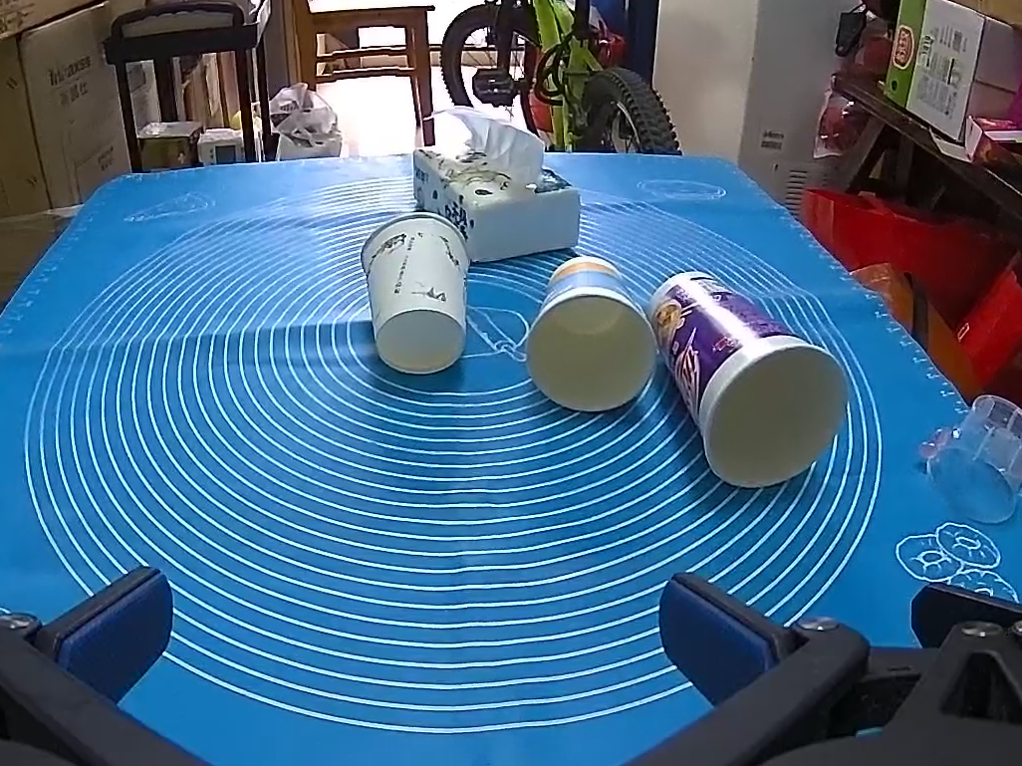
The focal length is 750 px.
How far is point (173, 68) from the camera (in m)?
1.196
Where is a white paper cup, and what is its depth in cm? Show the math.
Pixel: (416, 262)
Edges: (369, 301), (465, 286)
Size in pixels = sqrt((465 - 369)**2 + (301 - 286)**2) = 97 px
Physical size ~ 5.5 cm
Depth = focal length * physical size / size in pixels = 750 * 5.5 / 97 = 42.5 cm
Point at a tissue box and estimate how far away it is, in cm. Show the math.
Pixel: (505, 217)
Edges: (491, 260), (499, 170)
Size in pixels = sqrt((499 - 491)**2 + (260 - 170)**2) = 90 px
Physical size ~ 6.8 cm
Depth = focal length * physical size / size in pixels = 750 * 6.8 / 90 = 56.7 cm
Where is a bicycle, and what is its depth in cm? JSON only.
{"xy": [588, 105], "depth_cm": 106.9}
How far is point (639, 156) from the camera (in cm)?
74.8
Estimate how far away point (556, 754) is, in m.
0.248
